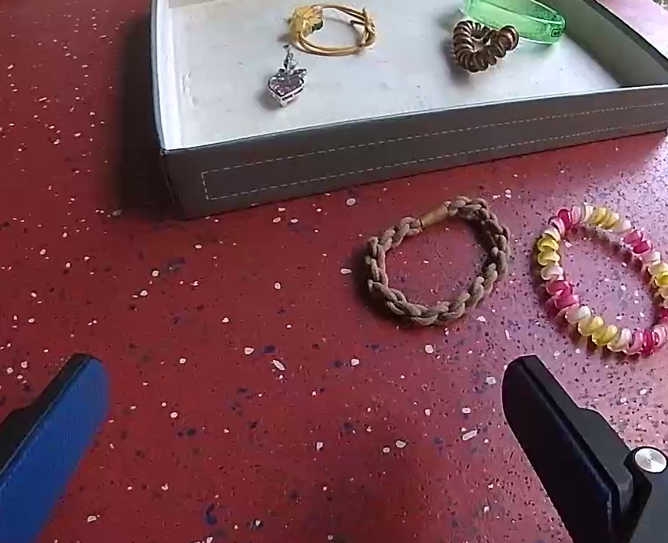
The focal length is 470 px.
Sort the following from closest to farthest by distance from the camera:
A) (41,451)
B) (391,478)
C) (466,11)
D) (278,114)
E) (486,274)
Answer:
(41,451)
(391,478)
(486,274)
(278,114)
(466,11)

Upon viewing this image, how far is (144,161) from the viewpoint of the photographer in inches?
7.88

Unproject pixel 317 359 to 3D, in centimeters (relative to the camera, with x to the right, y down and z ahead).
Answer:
(-0.5, 2.9, 15.3)

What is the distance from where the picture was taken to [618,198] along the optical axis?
19.9 centimetres

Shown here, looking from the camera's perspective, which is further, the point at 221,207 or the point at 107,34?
the point at 107,34

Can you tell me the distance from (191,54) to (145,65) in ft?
0.095

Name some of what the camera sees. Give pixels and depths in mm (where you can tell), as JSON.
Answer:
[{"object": "braided brown bracelet", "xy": [435, 273]}, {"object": "yellow ring tie", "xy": [335, 28]}, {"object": "grey tray", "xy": [423, 158], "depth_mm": 190}, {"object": "round red speckled table", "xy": [70, 281], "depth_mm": 164}, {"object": "pink-and-yellow bead bracelet", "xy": [604, 281]}, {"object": "silver pendant", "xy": [285, 84], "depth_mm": 219}]

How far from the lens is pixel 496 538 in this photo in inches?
4.77

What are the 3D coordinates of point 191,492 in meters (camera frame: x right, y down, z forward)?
(-0.041, 0.067, 0.127)

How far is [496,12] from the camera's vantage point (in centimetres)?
24.1

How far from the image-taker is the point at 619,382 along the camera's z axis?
14.9 cm

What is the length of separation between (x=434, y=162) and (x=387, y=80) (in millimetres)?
67

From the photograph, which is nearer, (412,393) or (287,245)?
(412,393)

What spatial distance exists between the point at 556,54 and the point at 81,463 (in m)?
0.331

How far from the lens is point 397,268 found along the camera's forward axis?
6.82 inches

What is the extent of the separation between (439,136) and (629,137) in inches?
5.39

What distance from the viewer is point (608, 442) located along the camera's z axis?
0.252 feet

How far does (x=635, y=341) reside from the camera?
14.9cm
